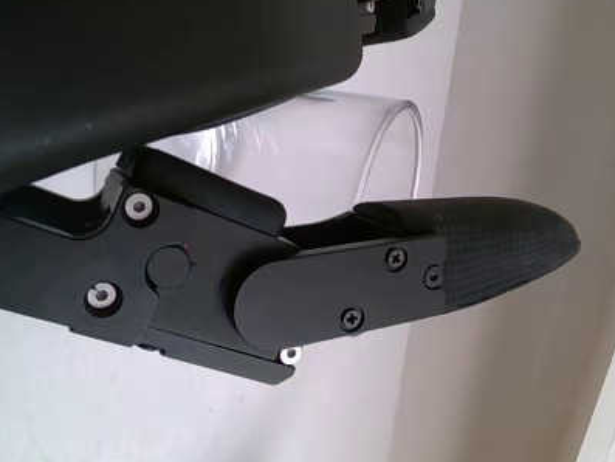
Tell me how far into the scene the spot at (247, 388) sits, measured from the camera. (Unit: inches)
About 14.4 in
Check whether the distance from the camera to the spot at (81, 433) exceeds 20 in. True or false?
False
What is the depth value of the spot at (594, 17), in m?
About 0.470 m
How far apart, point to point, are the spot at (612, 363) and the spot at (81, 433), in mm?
About 379 mm
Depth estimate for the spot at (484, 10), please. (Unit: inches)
About 20.0 in
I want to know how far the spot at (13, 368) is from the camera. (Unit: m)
About 0.197 m
